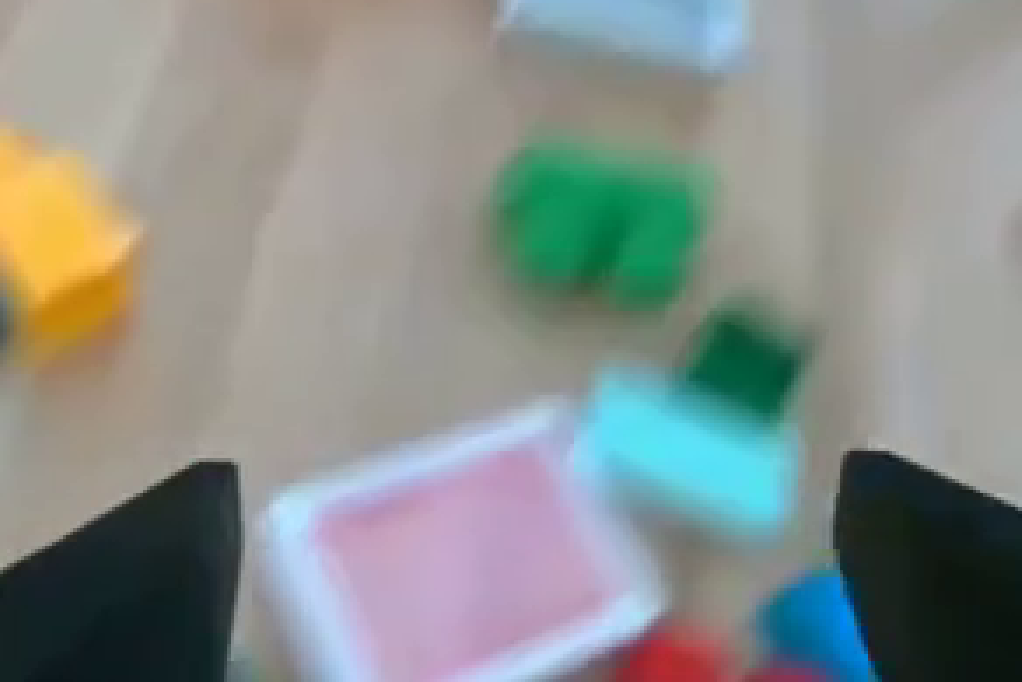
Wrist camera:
Prompt: Where would you grab the yellow block seen at (x=50, y=243), its left or right side, to pull it out toward the nearest side edge of the image?
Response: Left

Prompt: Suppose a toy car drives from the green block seen at (x=743, y=365) straight to the photo's left side. Does it have to cross the middle of the photo?
Response: Yes

Prompt: Which of the yellow block seen at (x=50, y=243) or the green block seen at (x=743, y=365) could be slid right, as the camera sees it, without getting any closer to the other?
Response: The green block

Prompt: If pixel rows were numbered from the bottom of the photo upward, which of the yellow block seen at (x=50, y=243) or the green block seen at (x=743, y=365) would sit on a lower-numbered row?
Response: The green block

